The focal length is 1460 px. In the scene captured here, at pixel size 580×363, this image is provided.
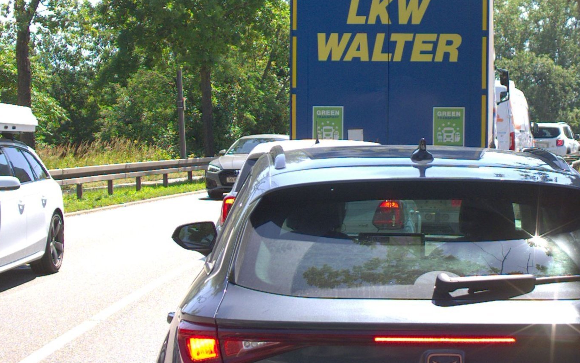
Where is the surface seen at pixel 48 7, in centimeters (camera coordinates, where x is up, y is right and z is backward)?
(332, -465, -2808)

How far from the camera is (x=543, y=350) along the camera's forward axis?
3895 millimetres

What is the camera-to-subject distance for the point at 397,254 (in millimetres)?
4255

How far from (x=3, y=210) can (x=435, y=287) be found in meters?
9.79

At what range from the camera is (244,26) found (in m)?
39.9

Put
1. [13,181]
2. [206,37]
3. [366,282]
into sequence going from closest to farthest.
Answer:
[366,282], [13,181], [206,37]

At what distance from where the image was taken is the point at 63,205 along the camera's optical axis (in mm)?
15232

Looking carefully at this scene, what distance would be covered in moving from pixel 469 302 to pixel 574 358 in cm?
32

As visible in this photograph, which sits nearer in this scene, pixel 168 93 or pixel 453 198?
pixel 453 198

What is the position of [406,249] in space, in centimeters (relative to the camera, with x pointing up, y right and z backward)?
(-20, 34, -434)

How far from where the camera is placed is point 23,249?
45.4 ft

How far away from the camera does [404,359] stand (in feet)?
12.9

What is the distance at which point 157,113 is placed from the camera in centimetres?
5586

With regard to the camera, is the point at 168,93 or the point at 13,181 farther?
the point at 168,93

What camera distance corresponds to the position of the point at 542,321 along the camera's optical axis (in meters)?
3.92

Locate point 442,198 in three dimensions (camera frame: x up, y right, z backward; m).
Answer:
(-0.05, 0.44, -4.26)

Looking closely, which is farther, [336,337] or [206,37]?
[206,37]

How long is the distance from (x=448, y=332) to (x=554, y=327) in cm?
29

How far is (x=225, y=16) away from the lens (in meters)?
39.4

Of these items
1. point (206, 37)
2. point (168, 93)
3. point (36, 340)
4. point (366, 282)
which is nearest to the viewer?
point (366, 282)

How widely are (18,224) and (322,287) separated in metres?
9.94

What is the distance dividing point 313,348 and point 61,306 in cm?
891

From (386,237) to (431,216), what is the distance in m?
0.15
